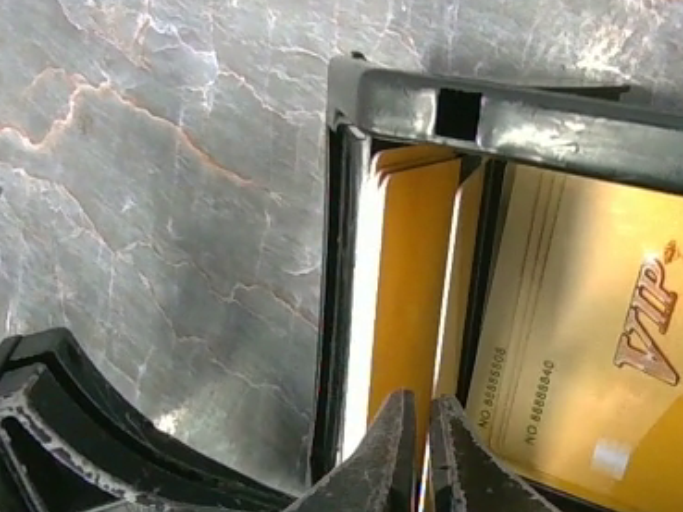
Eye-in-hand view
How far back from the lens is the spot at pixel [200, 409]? 272 mm
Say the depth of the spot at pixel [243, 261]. 244 mm
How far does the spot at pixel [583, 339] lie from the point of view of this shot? 169 mm
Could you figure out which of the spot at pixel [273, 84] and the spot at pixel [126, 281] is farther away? the spot at pixel [126, 281]
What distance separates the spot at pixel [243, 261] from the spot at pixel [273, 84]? 58 mm
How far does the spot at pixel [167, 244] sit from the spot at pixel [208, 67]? 64 mm
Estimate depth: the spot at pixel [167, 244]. 262 mm
